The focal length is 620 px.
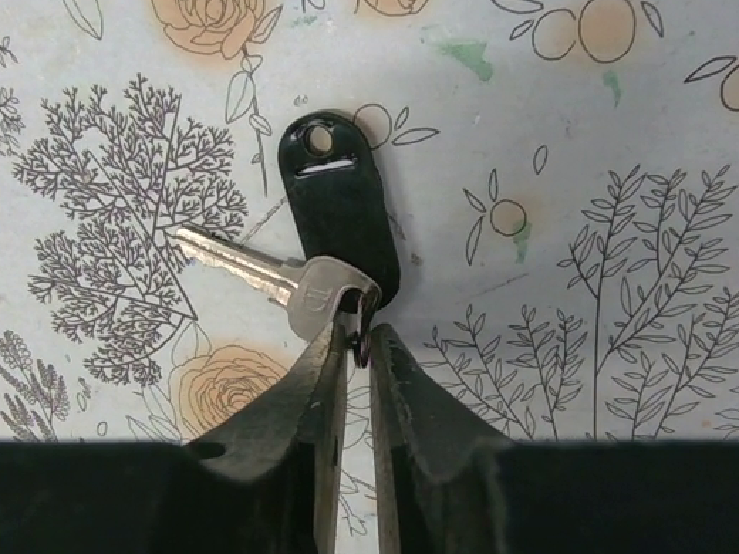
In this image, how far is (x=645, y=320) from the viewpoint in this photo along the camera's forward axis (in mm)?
143

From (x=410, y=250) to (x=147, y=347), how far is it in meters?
0.078

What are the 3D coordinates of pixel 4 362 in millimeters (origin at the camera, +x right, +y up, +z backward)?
(-107, -25, -177)

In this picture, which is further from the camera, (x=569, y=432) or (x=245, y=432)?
(x=569, y=432)

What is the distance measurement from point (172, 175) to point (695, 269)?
0.400ft

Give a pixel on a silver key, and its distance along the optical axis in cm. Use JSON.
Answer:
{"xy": [240, 267], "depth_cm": 15.3}

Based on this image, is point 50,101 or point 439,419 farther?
point 50,101

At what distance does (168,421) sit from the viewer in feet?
0.580

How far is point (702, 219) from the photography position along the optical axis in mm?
132

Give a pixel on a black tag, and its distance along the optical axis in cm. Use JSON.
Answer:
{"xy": [337, 205], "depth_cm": 13.9}

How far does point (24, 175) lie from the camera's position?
152mm

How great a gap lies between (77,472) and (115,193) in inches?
5.14

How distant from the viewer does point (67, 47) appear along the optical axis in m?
0.137

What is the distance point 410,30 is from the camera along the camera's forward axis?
0.126 meters

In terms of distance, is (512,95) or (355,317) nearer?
(512,95)

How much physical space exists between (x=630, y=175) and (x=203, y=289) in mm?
104

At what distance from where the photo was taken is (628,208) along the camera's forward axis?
0.438 feet

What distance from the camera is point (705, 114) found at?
0.406ft

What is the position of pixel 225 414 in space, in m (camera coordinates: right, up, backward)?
(-0.040, -0.038, -0.172)
